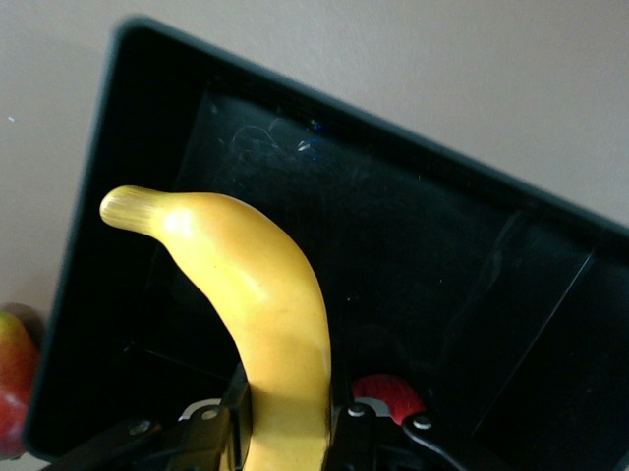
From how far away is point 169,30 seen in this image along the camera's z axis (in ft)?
0.52

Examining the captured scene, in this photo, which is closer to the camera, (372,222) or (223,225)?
(223,225)

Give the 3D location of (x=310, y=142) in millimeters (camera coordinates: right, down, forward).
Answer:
(-5, -68, 265)

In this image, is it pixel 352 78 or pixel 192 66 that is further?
pixel 352 78

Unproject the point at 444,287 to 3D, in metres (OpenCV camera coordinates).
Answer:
(0.100, 0.038, 0.298)

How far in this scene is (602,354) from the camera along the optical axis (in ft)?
0.86

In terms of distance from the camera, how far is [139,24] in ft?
0.51

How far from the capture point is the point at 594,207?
0.918ft

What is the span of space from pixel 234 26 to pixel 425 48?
12.5 centimetres

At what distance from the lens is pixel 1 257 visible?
29.5cm

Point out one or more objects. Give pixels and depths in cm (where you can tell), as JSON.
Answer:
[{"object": "banana", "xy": [261, 305], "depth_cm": 13.7}, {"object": "box floor", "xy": [442, 265], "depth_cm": 29.2}, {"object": "mango", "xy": [13, 378]}]

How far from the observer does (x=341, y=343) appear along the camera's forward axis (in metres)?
0.31

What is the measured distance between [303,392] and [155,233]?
3.27 inches

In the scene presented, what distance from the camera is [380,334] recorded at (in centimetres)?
31.1

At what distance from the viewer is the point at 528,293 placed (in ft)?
0.98

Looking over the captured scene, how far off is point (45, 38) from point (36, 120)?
5.4cm

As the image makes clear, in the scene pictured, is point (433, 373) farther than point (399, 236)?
Yes

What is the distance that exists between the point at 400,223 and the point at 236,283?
0.568 feet
